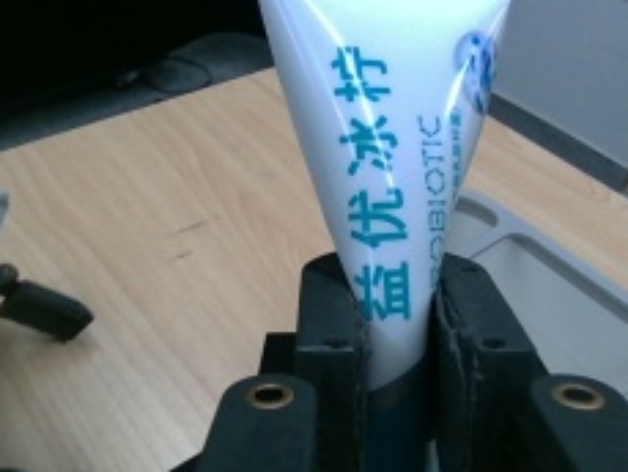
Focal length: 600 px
Prompt: how far away is point (470,113) from point (401,4)
In centimeters, please.
Response: 1.9 centimetres

Prompt: Is point (368,9) less than 20 centimetres from the camera? Answer yes or no.
Response: yes

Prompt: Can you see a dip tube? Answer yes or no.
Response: no

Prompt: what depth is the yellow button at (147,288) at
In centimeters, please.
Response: not in the image

